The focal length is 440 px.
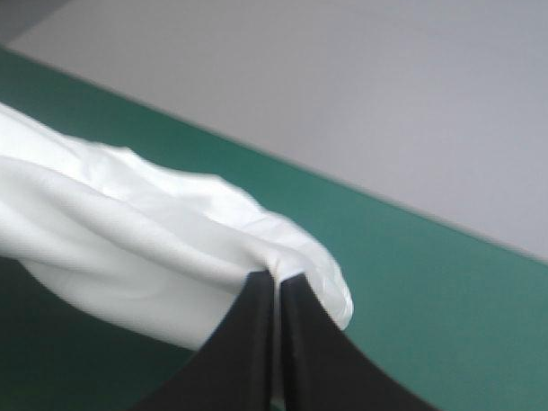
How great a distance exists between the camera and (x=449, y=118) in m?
0.610

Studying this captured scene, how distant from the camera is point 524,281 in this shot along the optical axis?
0.460 metres

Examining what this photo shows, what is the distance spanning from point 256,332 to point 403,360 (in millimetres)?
356

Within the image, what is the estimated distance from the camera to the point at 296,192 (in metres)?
0.513

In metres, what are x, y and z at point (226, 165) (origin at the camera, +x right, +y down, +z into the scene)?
(-0.057, -0.048, 0.530)

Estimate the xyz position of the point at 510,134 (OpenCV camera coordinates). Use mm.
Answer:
(316, -95, 599)

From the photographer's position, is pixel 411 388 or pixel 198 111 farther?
pixel 198 111

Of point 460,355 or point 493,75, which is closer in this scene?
point 460,355

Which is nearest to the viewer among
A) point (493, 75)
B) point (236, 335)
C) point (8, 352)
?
point (236, 335)

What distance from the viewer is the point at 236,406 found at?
0.064 meters

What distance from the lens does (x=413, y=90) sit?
0.639m

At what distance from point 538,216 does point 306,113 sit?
303mm

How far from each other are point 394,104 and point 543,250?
26.0 centimetres

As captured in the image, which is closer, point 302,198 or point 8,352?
point 8,352

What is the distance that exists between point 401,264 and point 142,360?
26.5 cm

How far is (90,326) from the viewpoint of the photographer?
403 mm

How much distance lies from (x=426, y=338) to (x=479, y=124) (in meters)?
0.329

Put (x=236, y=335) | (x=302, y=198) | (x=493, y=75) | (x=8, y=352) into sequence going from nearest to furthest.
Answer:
(x=236, y=335) → (x=8, y=352) → (x=302, y=198) → (x=493, y=75)

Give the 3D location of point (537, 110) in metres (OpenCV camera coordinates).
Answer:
(0.371, -0.134, 0.630)

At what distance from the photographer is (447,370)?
1.317ft

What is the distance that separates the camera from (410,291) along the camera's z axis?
0.445m

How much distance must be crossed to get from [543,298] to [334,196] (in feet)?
0.754

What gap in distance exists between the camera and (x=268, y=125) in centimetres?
58.2
